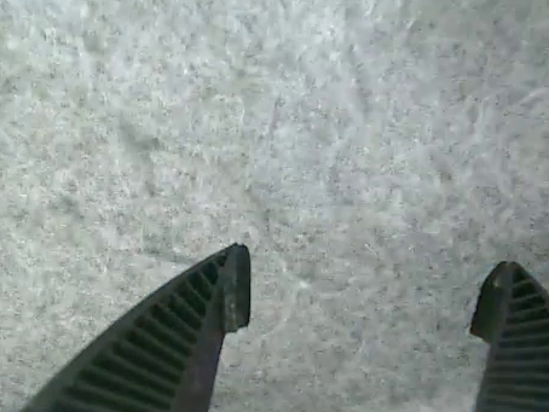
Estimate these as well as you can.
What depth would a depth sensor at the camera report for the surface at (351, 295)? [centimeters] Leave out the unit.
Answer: 24.9
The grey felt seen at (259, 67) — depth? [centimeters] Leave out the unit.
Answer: 20.6
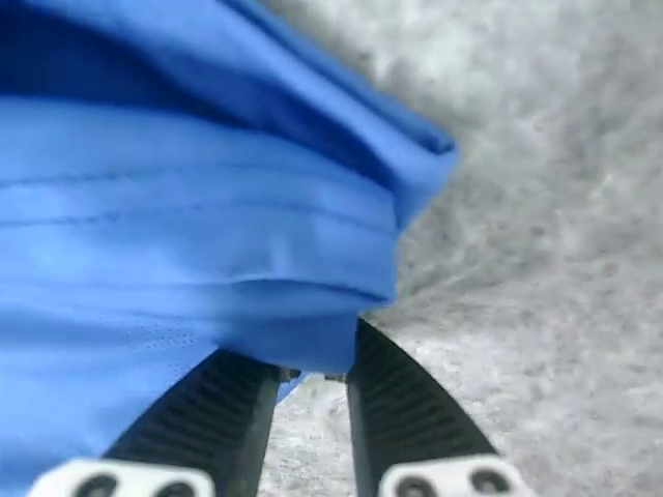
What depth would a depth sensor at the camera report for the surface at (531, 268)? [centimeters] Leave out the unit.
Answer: 10.1
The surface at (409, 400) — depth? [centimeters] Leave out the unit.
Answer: 9.5
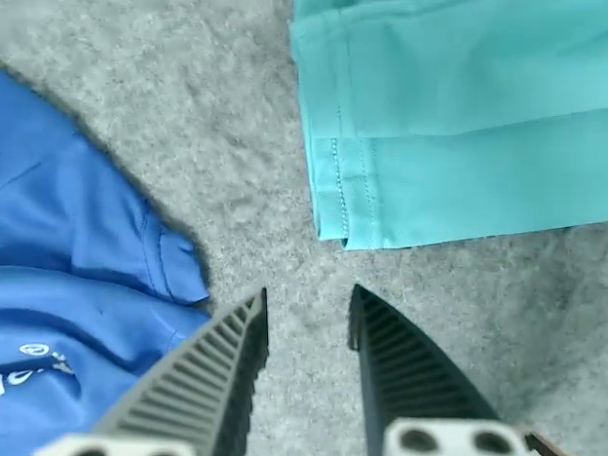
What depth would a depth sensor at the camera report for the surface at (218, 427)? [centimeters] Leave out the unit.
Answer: 7.9
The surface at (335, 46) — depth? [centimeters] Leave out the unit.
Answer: 18.6
